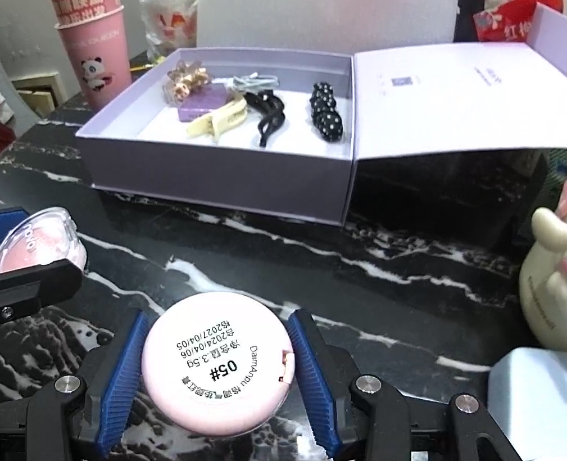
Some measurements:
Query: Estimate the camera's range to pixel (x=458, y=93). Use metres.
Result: 0.234 m, roughly.
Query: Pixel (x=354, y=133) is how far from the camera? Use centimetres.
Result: Close to 23.5 cm.
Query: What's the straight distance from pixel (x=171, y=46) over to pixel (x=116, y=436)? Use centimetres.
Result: That's roughly 53.2 cm.
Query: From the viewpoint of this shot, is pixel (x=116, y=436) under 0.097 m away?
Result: Yes.
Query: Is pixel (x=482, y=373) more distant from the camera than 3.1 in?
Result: Yes.
